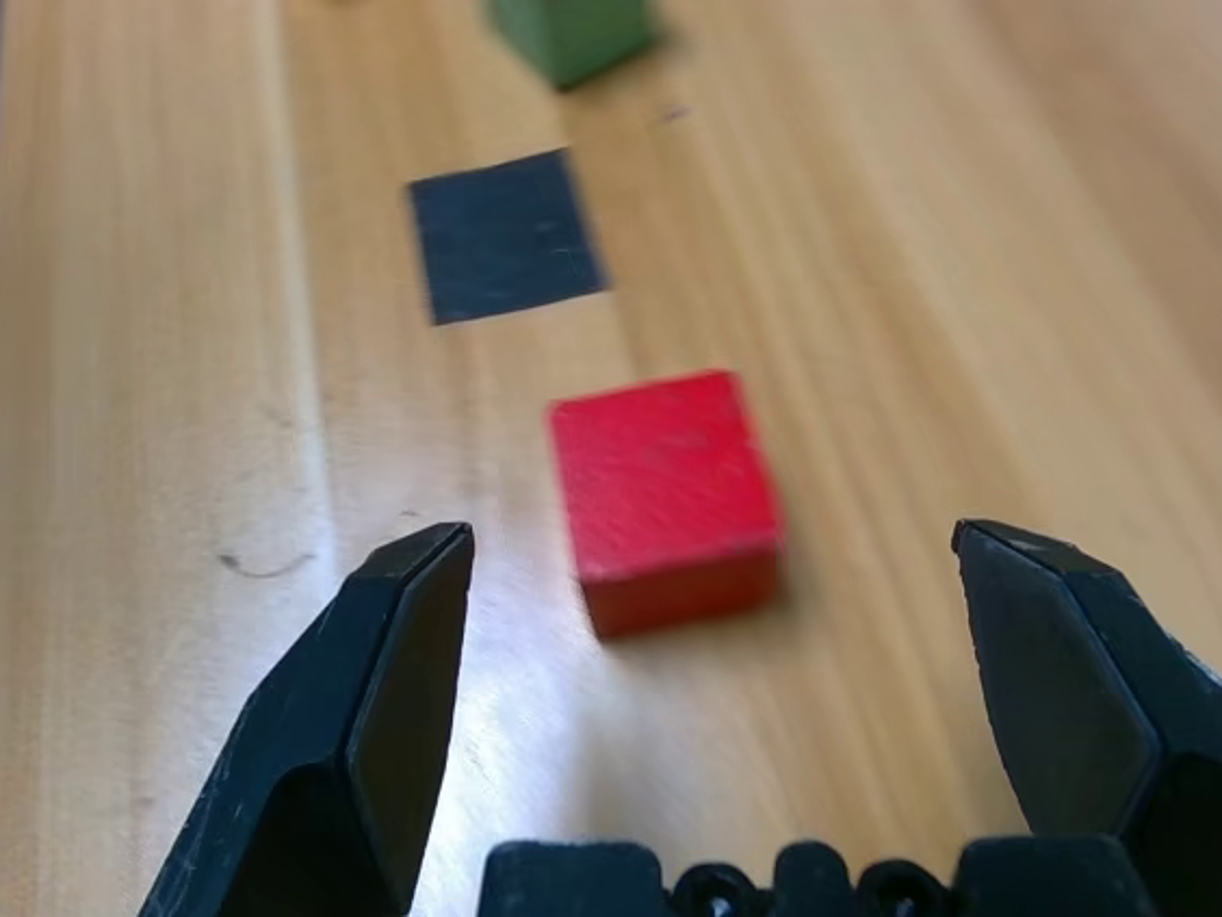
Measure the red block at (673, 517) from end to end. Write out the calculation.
Real size ≈ 5.1 cm
Edges: (646, 382), (695, 620)
Apparent size = √((695 - 646)² + (620 - 382)²) = 243 px
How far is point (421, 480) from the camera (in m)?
0.21
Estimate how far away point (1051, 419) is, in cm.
20.8
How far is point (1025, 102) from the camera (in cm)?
25.7
